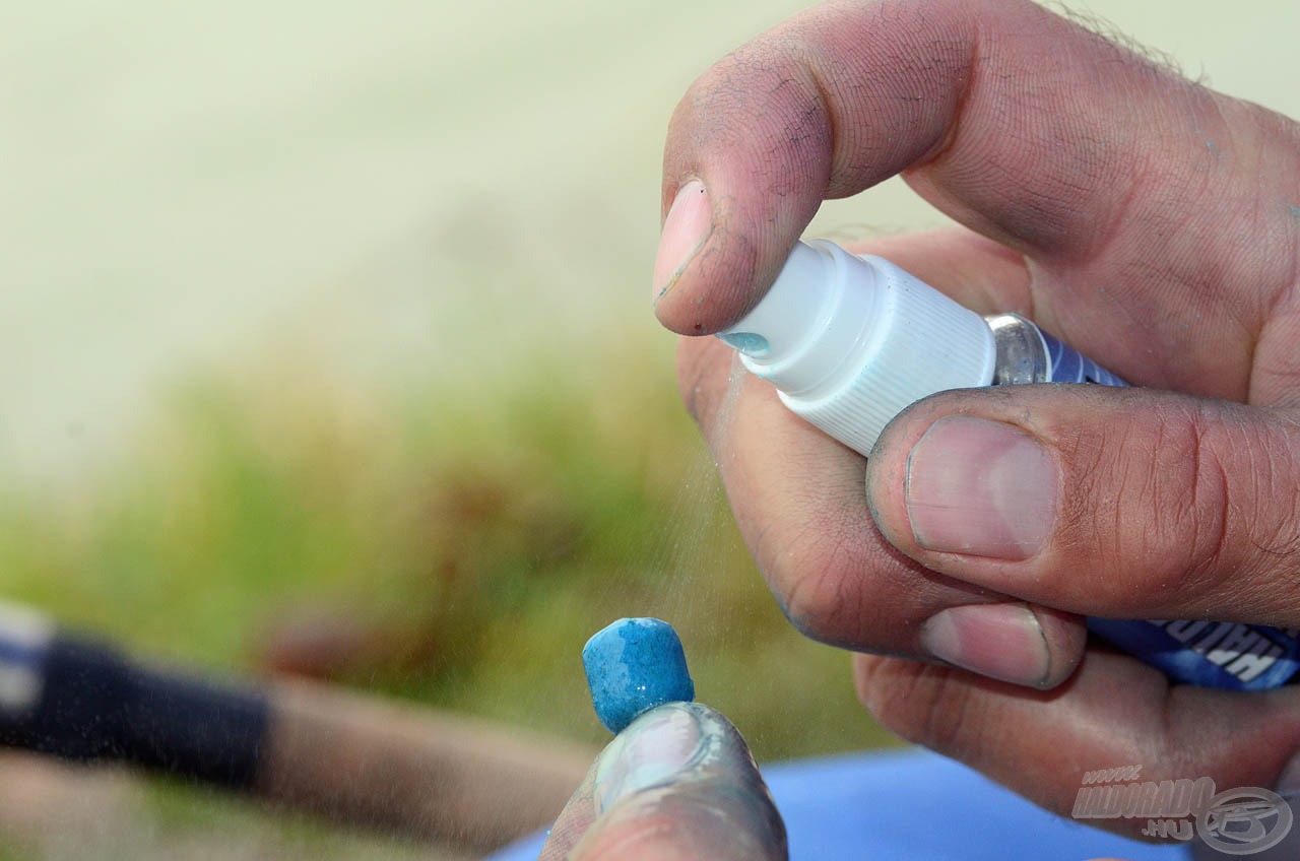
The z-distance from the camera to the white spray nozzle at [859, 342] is 0.168 metres.
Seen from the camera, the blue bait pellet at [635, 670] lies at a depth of 0.157 metres.
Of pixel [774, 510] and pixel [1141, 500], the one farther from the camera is pixel [774, 510].
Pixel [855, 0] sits 0.192 metres from the camera.
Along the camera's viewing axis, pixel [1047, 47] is 0.200 metres out.
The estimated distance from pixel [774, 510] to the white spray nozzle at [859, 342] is 0.047 metres.
